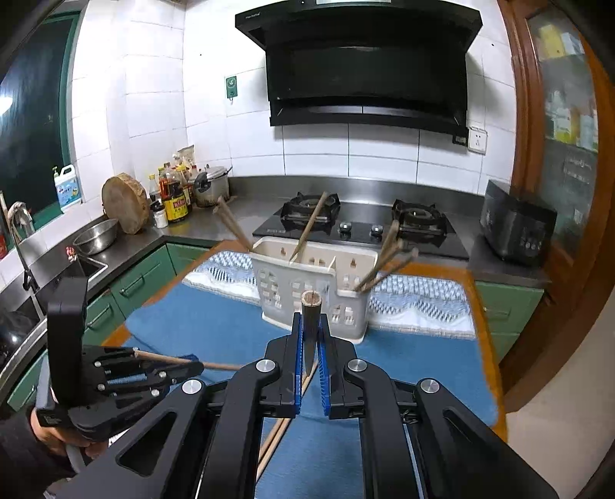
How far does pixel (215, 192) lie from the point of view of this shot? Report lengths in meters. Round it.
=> 1.12 m
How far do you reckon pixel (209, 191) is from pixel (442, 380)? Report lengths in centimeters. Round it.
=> 120 cm
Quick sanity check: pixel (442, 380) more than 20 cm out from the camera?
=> yep
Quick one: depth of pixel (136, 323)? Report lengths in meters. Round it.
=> 0.39 m
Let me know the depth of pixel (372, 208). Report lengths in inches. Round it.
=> 40 in
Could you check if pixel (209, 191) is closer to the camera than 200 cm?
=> yep
